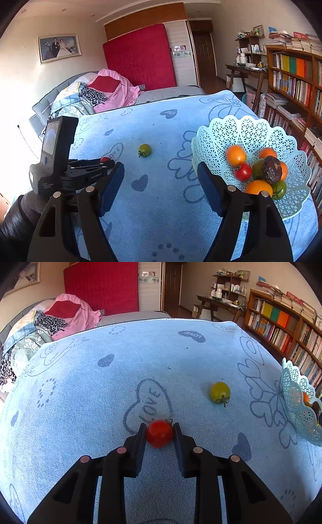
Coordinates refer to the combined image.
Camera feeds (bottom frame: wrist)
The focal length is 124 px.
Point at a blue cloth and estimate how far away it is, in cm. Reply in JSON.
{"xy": [80, 415], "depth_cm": 13.3}
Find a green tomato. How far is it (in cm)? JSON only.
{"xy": [219, 392], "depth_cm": 13.9}
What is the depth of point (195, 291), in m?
2.681
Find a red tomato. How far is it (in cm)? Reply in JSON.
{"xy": [160, 433], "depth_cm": 10.6}
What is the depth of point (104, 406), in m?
0.145
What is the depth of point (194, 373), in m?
0.189
